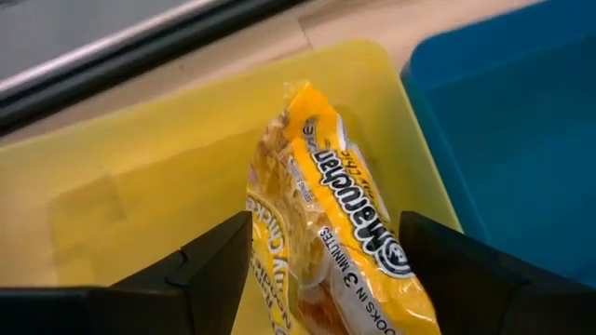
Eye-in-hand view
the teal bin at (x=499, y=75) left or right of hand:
Right.
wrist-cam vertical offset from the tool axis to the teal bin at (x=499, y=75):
Up: 4.6 centimeters.
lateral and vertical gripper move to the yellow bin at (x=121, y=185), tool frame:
Left: 14.0 centimeters and down: 2.9 centimeters.
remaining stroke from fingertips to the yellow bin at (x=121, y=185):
10.3 centimeters.
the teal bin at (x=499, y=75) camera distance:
23.0 centimeters.
